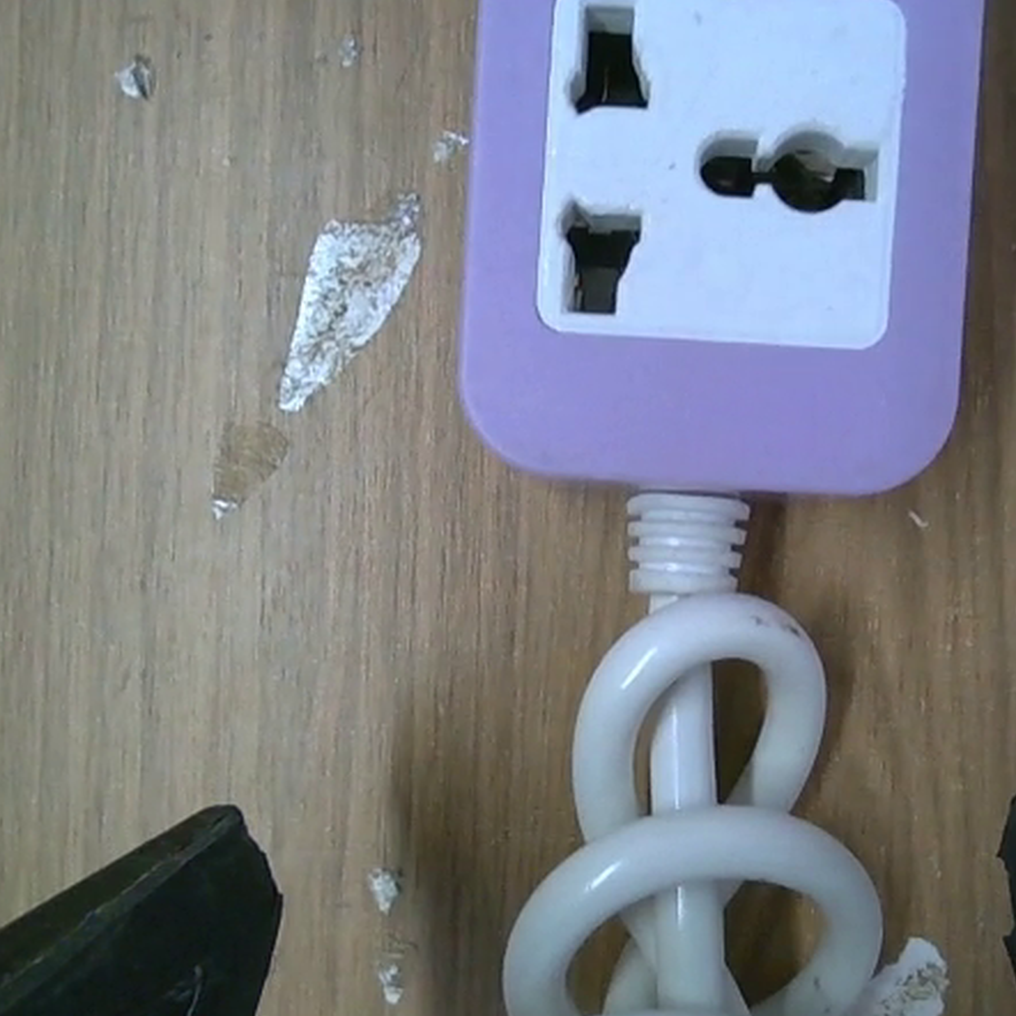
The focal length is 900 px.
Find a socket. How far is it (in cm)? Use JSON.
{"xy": [718, 189], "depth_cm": 8.9}
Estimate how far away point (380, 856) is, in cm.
11.9
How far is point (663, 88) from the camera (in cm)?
8.6
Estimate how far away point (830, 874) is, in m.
0.100
